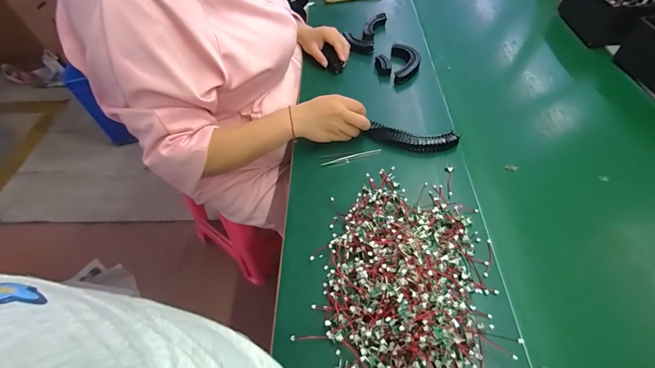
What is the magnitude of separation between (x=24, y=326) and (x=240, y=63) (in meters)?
0.501

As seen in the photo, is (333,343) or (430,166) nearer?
(333,343)

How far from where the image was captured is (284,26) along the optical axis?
0.626m

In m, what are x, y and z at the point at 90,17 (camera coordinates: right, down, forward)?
(-0.340, -0.239, 0.457)

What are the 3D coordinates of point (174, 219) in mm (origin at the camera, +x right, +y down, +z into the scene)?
(-689, 160, 1438)

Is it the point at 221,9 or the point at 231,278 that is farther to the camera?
the point at 231,278

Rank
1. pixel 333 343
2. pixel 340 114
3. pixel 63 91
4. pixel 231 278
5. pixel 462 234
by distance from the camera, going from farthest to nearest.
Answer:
pixel 63 91
pixel 231 278
pixel 340 114
pixel 462 234
pixel 333 343

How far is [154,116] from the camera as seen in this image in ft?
1.635

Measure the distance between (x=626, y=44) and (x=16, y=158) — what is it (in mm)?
2472

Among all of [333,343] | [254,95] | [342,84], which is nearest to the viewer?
[333,343]

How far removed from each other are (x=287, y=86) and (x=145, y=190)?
1141 mm

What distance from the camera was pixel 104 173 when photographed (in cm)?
158.2

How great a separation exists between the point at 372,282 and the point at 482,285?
14.4cm

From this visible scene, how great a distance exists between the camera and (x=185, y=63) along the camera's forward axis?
492mm

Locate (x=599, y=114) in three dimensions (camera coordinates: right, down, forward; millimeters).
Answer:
(966, -245, 1131)

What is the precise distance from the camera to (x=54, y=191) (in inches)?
61.73

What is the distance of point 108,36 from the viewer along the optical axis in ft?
1.423

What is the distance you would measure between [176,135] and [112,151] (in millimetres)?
1390

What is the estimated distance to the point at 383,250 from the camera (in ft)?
1.367

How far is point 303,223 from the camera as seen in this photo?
0.493m

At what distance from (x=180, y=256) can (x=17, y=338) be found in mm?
1259

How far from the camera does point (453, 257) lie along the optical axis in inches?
16.78

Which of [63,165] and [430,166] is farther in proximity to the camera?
[63,165]
